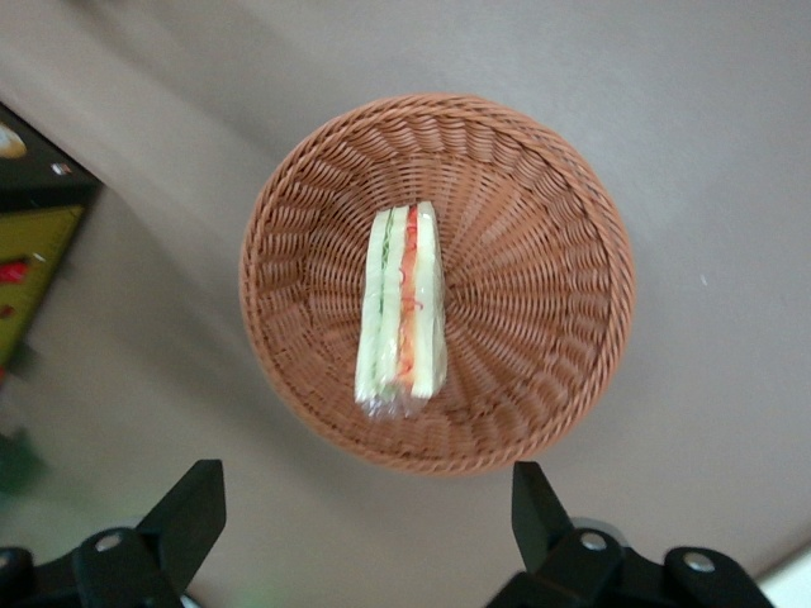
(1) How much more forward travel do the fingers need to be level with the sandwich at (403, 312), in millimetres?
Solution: 168 millimetres
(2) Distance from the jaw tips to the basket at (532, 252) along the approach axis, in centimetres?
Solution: 23.1 centimetres
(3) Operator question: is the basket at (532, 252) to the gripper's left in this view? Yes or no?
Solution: no
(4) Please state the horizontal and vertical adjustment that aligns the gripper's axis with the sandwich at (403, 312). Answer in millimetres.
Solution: 10 millimetres right, 24 millimetres up
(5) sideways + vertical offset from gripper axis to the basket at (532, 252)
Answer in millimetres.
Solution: 110 millimetres right, 60 millimetres up
